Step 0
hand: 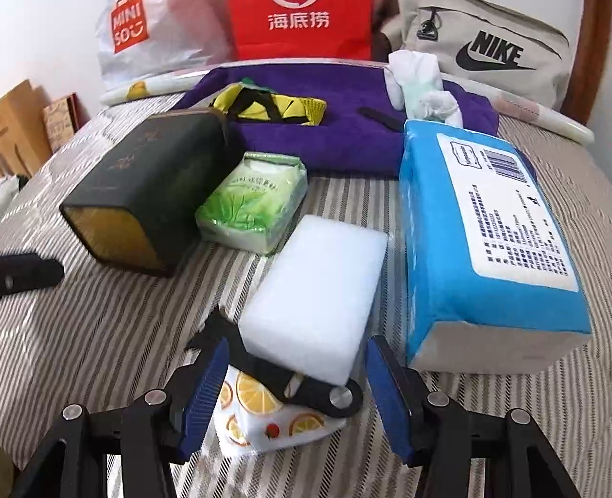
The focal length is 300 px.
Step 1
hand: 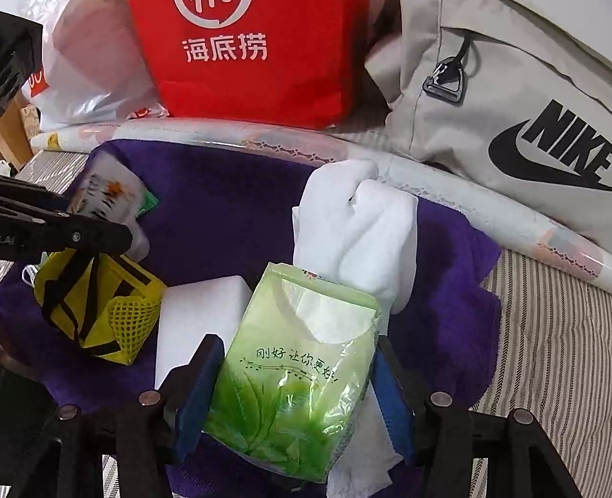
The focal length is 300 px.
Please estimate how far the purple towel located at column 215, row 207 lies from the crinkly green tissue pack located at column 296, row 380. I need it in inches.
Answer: 6.5
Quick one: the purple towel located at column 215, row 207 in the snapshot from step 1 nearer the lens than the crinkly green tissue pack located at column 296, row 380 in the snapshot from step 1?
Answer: nope
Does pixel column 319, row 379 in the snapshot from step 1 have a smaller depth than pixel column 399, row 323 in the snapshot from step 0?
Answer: yep
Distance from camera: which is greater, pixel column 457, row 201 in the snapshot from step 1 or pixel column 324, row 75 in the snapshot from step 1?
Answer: pixel column 324, row 75 in the snapshot from step 1
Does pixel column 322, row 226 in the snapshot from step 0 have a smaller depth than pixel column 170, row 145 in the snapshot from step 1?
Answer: yep
